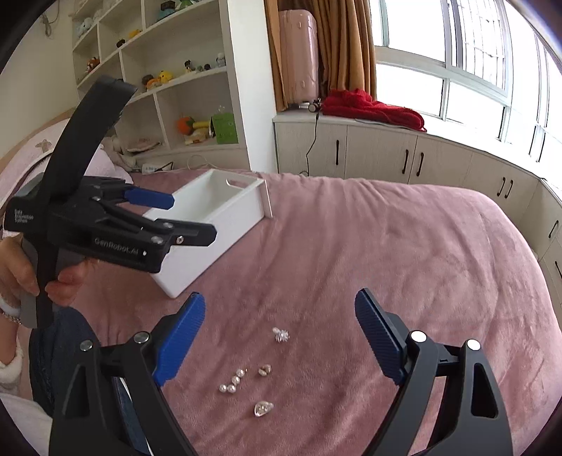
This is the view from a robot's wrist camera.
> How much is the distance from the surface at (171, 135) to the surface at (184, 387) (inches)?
36.5 inches.
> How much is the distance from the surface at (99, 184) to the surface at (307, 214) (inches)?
16.1 inches.
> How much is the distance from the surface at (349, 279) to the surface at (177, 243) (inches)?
11.3 inches.
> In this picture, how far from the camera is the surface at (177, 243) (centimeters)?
13.6 centimeters.
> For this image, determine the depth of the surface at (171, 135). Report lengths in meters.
0.792 meters.
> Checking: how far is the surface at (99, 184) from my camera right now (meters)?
0.139 meters.
